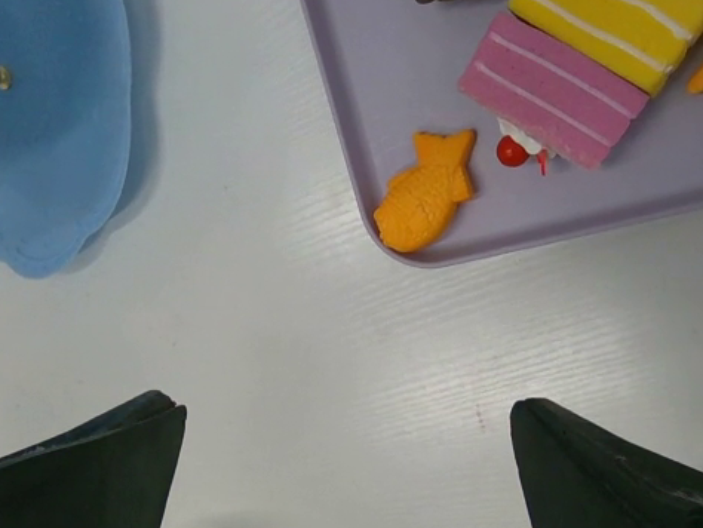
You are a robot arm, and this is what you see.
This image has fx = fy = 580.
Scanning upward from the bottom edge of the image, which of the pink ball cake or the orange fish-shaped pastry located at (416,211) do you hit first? the orange fish-shaped pastry
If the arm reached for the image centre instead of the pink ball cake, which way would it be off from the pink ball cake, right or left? left
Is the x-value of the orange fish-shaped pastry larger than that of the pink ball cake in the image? no
